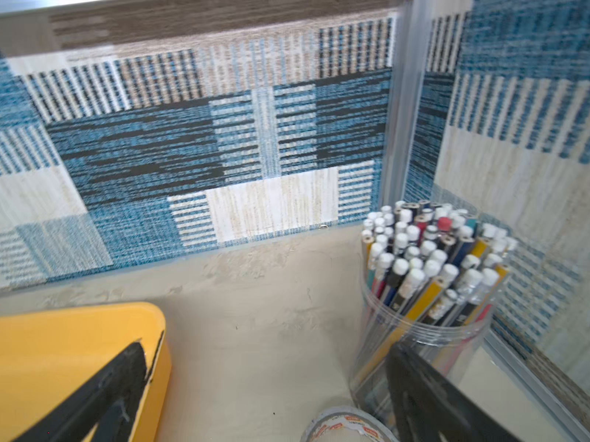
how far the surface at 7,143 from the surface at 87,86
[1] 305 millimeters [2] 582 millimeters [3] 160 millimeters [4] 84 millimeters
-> 3
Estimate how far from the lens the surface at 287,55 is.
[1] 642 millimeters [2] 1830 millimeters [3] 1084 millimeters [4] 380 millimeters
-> 4
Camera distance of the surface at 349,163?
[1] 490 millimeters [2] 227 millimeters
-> 1
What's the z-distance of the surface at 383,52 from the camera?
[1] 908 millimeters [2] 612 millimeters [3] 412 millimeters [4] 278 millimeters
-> 3
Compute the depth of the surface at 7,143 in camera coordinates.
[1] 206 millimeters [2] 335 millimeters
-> 2
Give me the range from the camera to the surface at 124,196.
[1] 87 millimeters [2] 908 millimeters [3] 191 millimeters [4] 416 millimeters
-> 4
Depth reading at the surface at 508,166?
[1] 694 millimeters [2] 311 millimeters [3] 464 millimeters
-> 2
